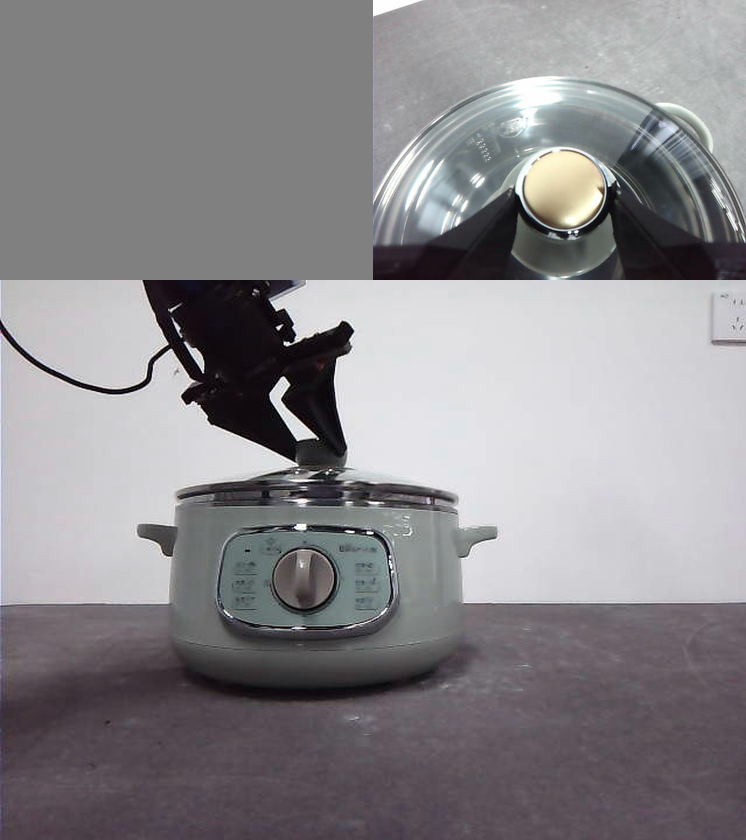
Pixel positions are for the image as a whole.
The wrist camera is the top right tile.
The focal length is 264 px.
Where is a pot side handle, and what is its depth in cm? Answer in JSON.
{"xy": [682, 114], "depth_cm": 24.9}
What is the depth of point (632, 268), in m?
0.098
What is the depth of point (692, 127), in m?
0.244
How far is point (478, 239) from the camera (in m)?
0.082
